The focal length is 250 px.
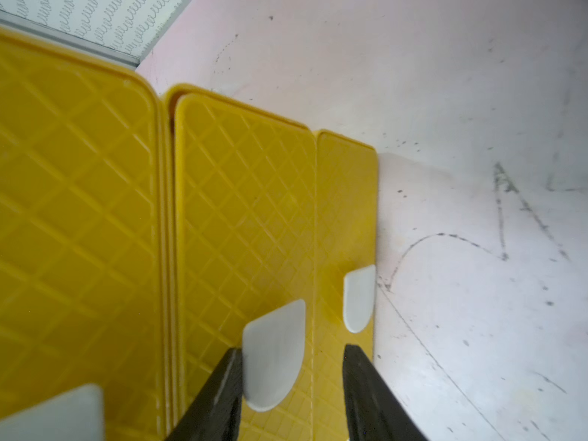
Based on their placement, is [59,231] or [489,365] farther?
[489,365]

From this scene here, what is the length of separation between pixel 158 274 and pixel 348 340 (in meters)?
0.13

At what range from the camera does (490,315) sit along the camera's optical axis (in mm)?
147

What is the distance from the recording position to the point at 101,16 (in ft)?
1.49

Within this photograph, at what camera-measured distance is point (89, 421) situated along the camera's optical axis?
65 mm

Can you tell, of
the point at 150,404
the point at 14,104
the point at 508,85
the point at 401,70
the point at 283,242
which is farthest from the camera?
the point at 401,70

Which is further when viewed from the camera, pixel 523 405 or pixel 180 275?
pixel 523 405

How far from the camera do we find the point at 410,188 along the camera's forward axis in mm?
173

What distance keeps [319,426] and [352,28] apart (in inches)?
10.15

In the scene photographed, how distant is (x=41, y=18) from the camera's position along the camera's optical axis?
1.498 ft

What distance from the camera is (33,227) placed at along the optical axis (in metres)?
0.06

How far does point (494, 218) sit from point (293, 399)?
0.468ft

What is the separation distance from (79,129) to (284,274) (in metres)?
0.09

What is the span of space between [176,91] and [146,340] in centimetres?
7.5

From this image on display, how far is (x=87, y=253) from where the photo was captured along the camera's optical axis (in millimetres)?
68

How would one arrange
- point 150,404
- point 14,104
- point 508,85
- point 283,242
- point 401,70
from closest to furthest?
point 14,104, point 150,404, point 283,242, point 508,85, point 401,70

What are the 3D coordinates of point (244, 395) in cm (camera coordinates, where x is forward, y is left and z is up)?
(9.7, 1.9, -6.2)

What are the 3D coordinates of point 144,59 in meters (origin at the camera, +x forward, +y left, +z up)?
(0.557, 0.337, 0.339)

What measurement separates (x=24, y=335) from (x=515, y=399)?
0.21 metres

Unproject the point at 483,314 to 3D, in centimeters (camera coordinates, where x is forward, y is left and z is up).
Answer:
(14.9, -11.1, -5.1)

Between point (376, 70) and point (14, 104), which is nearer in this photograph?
point (14, 104)

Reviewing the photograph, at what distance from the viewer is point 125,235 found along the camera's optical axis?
74mm

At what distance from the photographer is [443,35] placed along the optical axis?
0.15 metres
